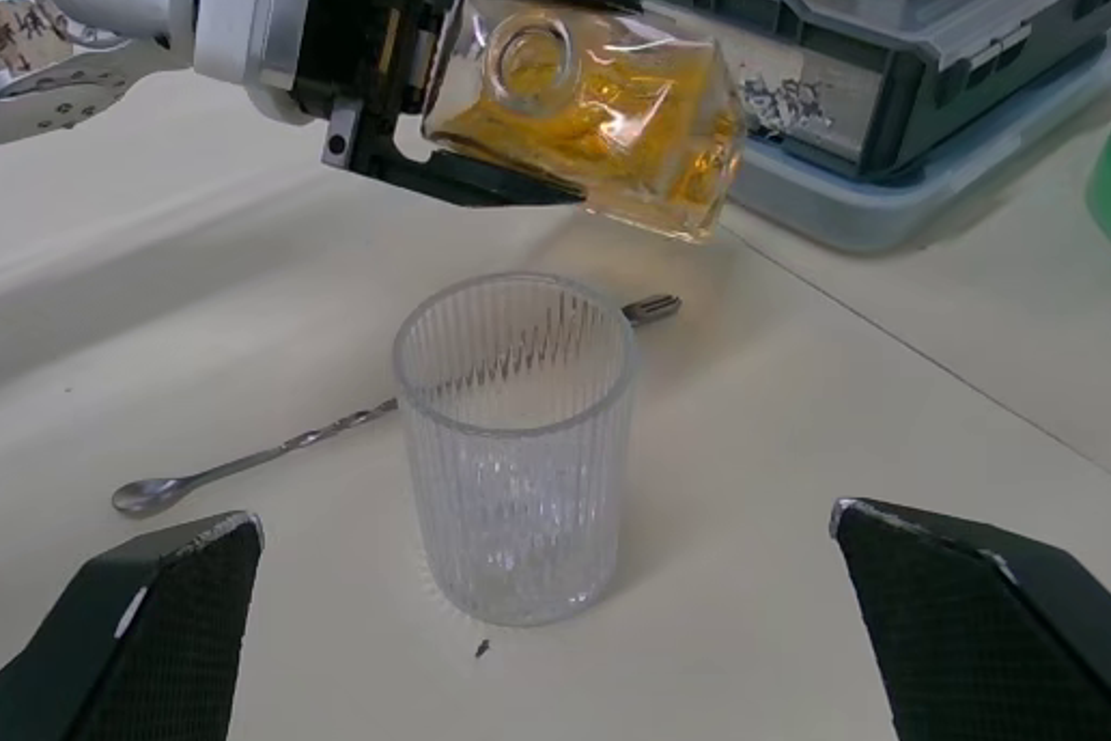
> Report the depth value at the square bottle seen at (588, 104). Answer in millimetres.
Around 236 millimetres.
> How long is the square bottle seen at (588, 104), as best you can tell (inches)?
Somewhere around 3.5 inches.
